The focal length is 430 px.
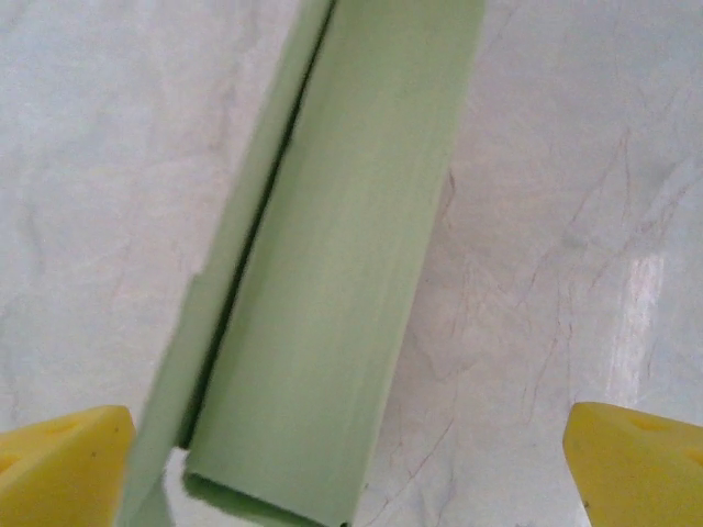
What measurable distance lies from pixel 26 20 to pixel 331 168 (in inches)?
10.90

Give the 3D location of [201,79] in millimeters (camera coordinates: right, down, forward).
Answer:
(-81, -104, 240)

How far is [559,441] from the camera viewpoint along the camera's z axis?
0.182 m

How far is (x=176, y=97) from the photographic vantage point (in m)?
0.239

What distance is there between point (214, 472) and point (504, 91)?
21.4cm

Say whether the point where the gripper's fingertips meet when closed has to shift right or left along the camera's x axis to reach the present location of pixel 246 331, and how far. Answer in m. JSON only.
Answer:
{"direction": "left", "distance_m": 0.024}

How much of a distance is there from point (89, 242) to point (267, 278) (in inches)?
6.66

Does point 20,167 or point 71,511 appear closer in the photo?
point 71,511

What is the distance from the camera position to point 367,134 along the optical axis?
11.0cm

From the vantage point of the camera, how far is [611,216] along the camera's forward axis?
0.657 ft

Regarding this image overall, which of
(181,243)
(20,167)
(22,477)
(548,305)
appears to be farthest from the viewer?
(20,167)

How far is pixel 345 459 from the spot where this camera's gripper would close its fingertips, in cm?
0.8

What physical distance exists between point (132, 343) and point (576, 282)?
213 millimetres

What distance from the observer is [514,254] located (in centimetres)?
20.1

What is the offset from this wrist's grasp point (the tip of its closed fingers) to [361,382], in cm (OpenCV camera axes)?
(0.3, -0.8, 0.6)

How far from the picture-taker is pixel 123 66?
0.248 m

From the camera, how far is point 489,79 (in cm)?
22.2

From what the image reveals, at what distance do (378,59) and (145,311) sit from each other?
0.547 feet

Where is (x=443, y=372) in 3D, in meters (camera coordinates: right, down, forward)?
(0.044, 0.048, 0.193)

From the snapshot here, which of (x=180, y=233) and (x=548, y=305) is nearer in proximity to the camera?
(x=548, y=305)

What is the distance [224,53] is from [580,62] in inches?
7.52

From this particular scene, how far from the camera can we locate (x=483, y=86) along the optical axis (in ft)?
0.726

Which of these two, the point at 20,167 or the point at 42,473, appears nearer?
the point at 42,473

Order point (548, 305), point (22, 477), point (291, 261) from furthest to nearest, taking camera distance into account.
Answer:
point (548, 305), point (291, 261), point (22, 477)

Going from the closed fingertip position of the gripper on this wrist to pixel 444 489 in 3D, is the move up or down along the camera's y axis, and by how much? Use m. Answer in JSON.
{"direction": "down", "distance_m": 0.060}

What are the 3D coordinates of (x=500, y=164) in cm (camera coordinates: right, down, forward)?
(7.6, -5.0, 21.1)

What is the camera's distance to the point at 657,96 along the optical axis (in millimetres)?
211
